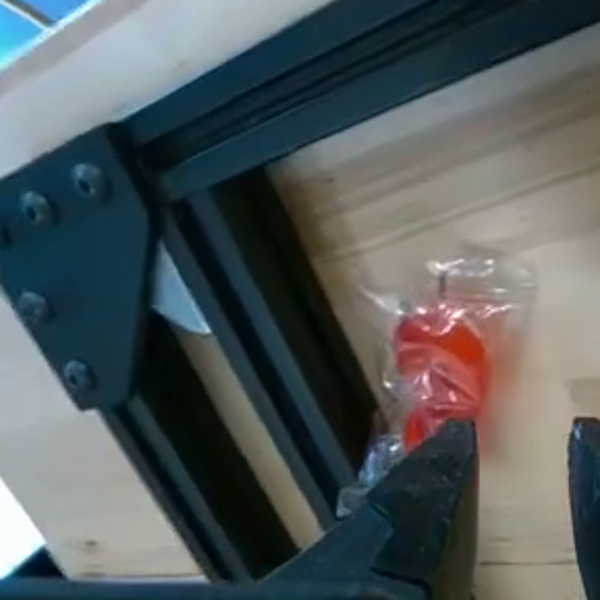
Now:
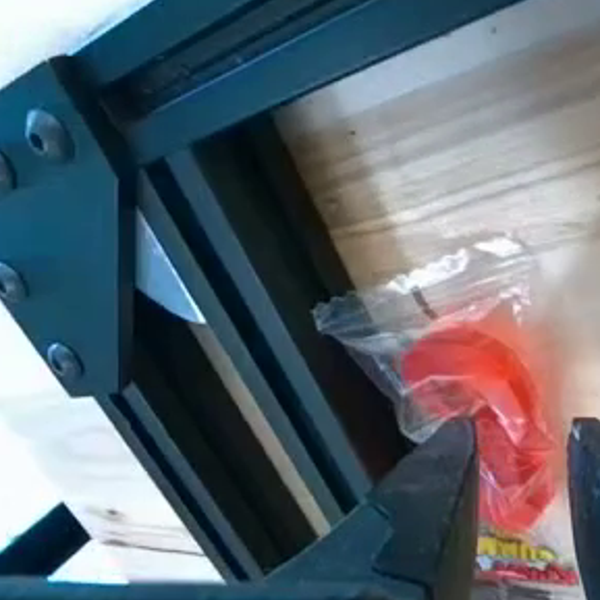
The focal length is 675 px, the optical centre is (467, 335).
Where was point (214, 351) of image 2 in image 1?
[208, 363]
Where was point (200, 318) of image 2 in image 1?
[206, 330]
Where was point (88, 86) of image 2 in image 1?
[129, 144]
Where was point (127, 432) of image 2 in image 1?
[127, 442]
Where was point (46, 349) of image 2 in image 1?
[63, 367]
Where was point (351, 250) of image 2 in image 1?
[327, 272]
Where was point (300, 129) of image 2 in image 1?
[287, 179]
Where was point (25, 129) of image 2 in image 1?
[75, 178]
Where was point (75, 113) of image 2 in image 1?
[118, 164]
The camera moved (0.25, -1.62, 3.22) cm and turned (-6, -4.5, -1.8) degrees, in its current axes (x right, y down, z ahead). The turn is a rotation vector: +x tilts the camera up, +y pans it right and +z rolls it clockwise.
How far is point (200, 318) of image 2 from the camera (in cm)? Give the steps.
In image 1: (206, 330)
Lens distortion: small
With the camera's turn undone = (206, 330) rotated by (6, 4.5, 1.8) degrees = (265, 253)
Shift in x = 265 − 200 = 65 px
Pixels from centre = 265 − 467 = -202 px
Depth = (focal length × move right − pixels from centre × move ahead) ÷ shift = (675 × 0.25 − (-202) × 3.22) ÷ 65 = (168.75 − (-650.44)) ÷ 65 = 819.19 ÷ 65 = 12.6 cm
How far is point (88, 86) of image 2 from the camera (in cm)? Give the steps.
In image 1: (129, 144)
Lens distortion: small
With the camera's turn undone = (129, 144) rotated by (6, 4.5, 1.8) degrees = (189, 64)
Shift in x = 189 − 88 = 101 px
Pixels from centre = 189 − 467 = -278 px
Depth = (focal length × move right − pixels from centre × move ahead) ÷ shift = (675 × 0.25 − (-278) × 3.22) ÷ 101 = (168.75 − (-895.16)) ÷ 101 = 1063.91 ÷ 101 = 10.5 cm
